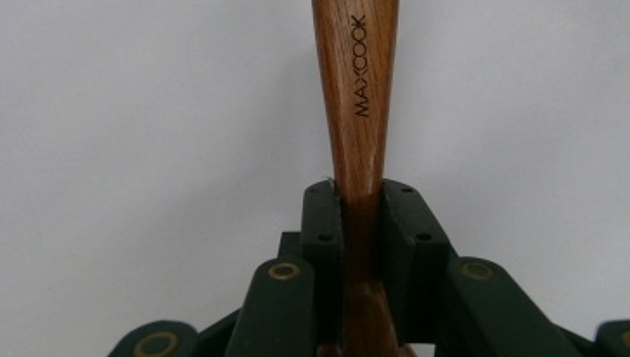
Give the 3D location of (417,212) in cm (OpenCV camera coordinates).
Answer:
(2.3, 0.8, 8.4)

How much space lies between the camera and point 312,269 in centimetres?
7.0

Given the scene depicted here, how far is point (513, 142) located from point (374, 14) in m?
0.078

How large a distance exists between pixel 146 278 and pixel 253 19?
99 mm

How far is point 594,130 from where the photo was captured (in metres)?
0.137

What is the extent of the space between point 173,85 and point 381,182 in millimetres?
85

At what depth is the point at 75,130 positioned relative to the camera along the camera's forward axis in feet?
0.432

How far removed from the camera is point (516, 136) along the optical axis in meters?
0.136

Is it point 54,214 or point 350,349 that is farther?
point 54,214

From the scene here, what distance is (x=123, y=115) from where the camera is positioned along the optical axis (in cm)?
13.3

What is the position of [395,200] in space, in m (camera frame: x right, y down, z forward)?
(0.019, 0.005, 0.090)

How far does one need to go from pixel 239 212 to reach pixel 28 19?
106 millimetres

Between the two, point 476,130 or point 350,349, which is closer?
point 350,349

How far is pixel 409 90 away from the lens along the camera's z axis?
5.42 inches

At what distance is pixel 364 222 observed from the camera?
94 mm

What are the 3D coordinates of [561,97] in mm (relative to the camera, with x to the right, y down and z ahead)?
(92, -30, 139)

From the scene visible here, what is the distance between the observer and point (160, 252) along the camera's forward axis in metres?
0.125

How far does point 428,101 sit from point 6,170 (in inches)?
5.92

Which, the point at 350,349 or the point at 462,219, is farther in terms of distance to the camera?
the point at 462,219

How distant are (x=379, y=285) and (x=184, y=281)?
6.8 centimetres

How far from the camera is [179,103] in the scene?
13.4 centimetres
